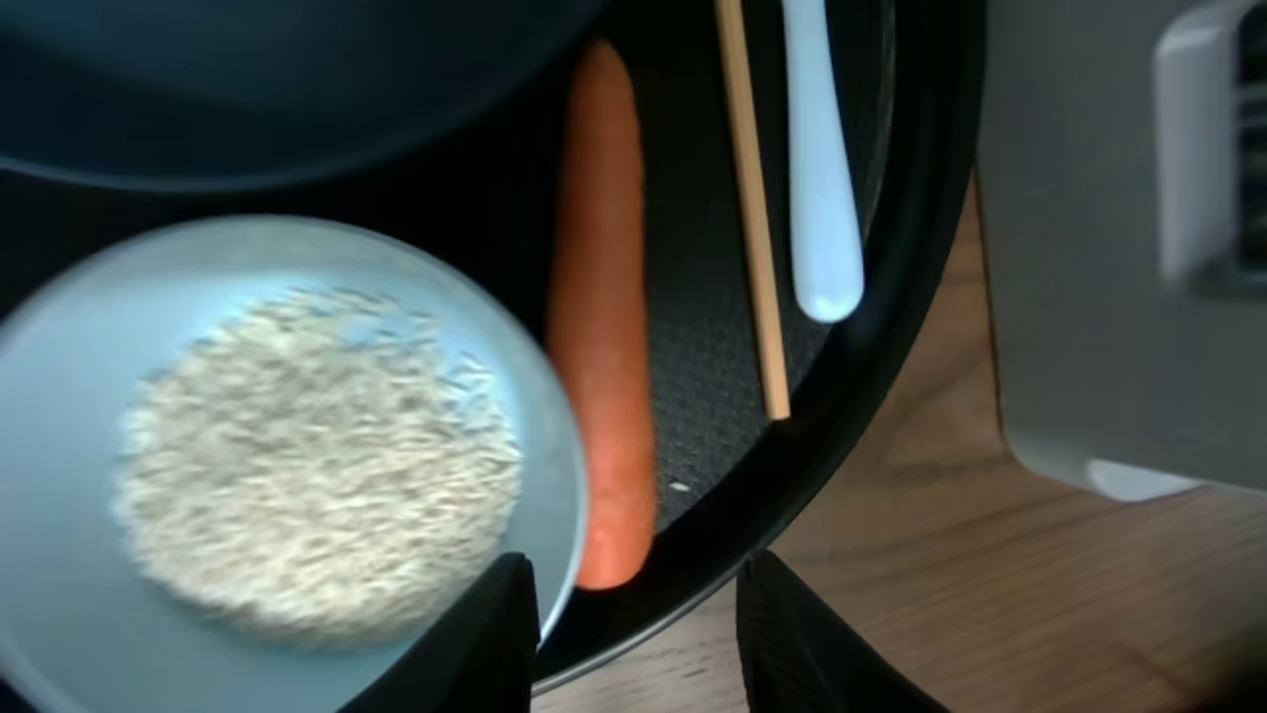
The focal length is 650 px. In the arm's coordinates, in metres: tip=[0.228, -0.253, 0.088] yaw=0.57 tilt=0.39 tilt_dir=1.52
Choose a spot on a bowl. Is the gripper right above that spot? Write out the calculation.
Bowl: pixel (107, 646)
Spot straight below the gripper: (569, 445)
Offset right in the picture ≈ -0.107 m
Offset up in the picture ≈ -0.041 m
Picture right, in the arm's axes = (cos(yaw), sin(yaw)) = (cos(0.57), sin(0.57)) = (0.842, 0.540)
Picture up, in the arm's axes = (-sin(yaw), cos(yaw)) = (-0.540, 0.842)
Move = offset right × picture right + offset up × picture up = -0.107 × (0.842, 0.540) + (-0.041) × (-0.540, 0.842) = (-0.068, -0.092) m
New position = tip + move = (0.228, -0.253) + (-0.068, -0.092) = (0.160, -0.345) m
Length of the move = √((-0.068)² + (-0.092)²) = 0.114 m
Lined up (within 0.02 m)? 0.114 ≥ 0.02, so no
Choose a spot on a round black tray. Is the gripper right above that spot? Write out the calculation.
Round black tray: pixel (460, 197)
Spot straight below the gripper: (569, 445)
Offset right in the picture ≈ -0.026 m
Offset up in the picture ≈ 0.064 m
Picture right, in the arm's axes = (cos(yaw), sin(yaw)) = (cos(0.57), sin(0.57)) = (0.842, 0.540)
Picture up, in the arm's axes = (-sin(yaw), cos(yaw)) = (-0.540, 0.842)
Move = offset right × picture right + offset up × picture up = -0.026 × (0.842, 0.540) + 0.064 × (-0.540, 0.842) = (-0.056, 0.040) m
New position = tip + move = (0.228, -0.253) + (-0.056, 0.040) = (0.172, -0.213) m
Length of the move = √((-0.056)² + 0.040²) = 0.069 m
Lined up (within 0.02 m)? 0.069 ≥ 0.02, so no
